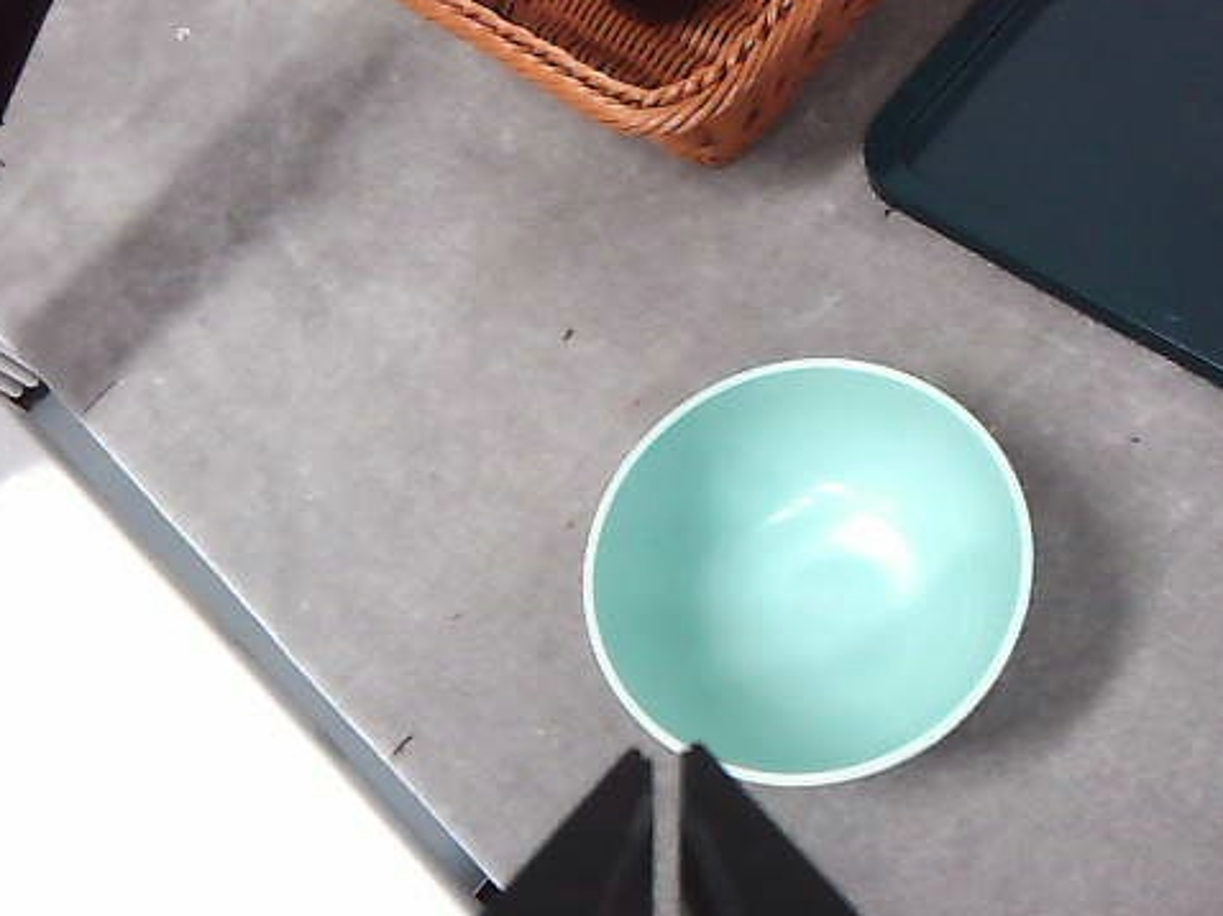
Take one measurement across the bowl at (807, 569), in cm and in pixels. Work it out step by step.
Actual span ≈ 12.0 cm
Edge pixels: (584, 573), (1032, 573)
Span in pixels = 1032 - 584 = 448 px
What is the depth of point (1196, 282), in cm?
35.6
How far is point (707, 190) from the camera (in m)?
0.434
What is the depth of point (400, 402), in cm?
44.0
